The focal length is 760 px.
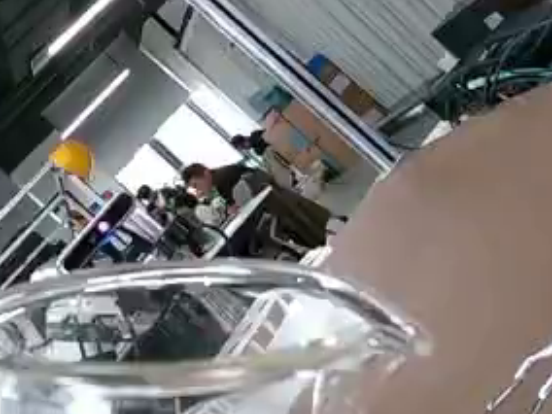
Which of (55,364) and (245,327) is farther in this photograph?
(245,327)

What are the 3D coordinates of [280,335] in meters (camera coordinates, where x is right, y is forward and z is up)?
(0.001, 0.137, -0.023)

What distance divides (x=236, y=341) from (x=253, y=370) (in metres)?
0.032

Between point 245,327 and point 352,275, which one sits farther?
point 352,275

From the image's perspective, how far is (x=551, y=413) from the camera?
0.421 metres

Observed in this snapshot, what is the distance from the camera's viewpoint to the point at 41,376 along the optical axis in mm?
105

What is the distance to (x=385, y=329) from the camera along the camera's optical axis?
12.8 centimetres

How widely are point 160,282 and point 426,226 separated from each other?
0.766m

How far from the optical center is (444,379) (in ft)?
1.827

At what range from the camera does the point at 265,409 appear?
10.9 centimetres

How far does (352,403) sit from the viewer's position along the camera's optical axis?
0.117 m

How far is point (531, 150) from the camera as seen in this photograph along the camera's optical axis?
782 millimetres

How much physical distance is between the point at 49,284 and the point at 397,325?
0.063 meters

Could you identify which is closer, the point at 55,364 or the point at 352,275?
the point at 55,364

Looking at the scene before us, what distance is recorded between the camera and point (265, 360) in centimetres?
10.9

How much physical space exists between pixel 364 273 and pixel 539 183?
31.4 cm

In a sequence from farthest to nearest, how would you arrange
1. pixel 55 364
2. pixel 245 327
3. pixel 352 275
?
pixel 352 275
pixel 245 327
pixel 55 364

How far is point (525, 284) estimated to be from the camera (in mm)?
564

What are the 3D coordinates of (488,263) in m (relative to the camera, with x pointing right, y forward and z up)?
(0.183, 0.656, -0.049)

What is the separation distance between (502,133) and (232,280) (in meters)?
0.828

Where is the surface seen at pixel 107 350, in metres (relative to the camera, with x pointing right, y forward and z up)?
(-0.031, 0.136, -0.026)

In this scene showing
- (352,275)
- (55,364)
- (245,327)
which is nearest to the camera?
(55,364)
